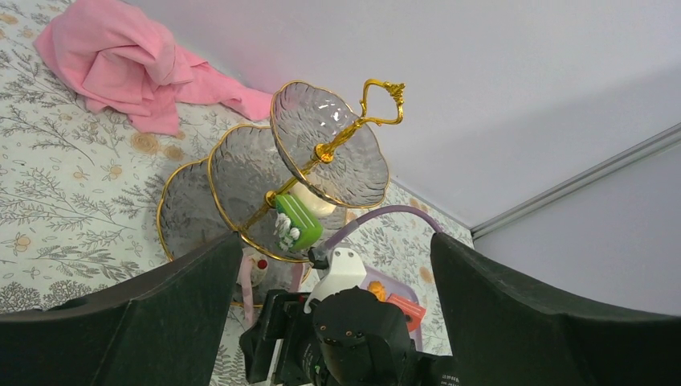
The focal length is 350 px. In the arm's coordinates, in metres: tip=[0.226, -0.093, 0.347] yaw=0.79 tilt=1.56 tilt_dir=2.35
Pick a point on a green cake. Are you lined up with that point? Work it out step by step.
Green cake: pixel (299, 227)
Going straight down, the gripper lands at: (140, 378)
Offset right in the picture ~ 0.085 m
Offset up in the picture ~ 0.143 m
Picture right, in the arm's axes = (cos(yaw), sin(yaw)) = (cos(0.79), sin(0.79)) = (0.704, 0.710)
Picture up, in the arm's axes = (-sin(yaw), cos(yaw)) = (-0.710, 0.704)
Move = offset right * picture right + offset up * picture up = 0.085 * (0.704, 0.710) + 0.143 * (-0.710, 0.704) = (-0.042, 0.161) m
New position = tip + move = (0.226, -0.093) + (-0.042, 0.161) = (0.184, 0.068) m
Distance to move = sqrt((-0.042)**2 + 0.161**2) = 0.166 m
Lined up (within 0.02 m)? 0.166 >= 0.02, so no
